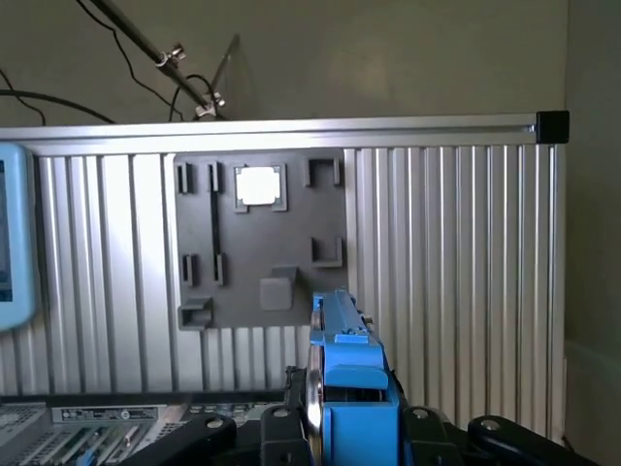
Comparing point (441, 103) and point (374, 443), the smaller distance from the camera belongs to point (374, 443).
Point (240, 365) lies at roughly 488 mm from the camera.
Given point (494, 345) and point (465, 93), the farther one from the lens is point (465, 93).
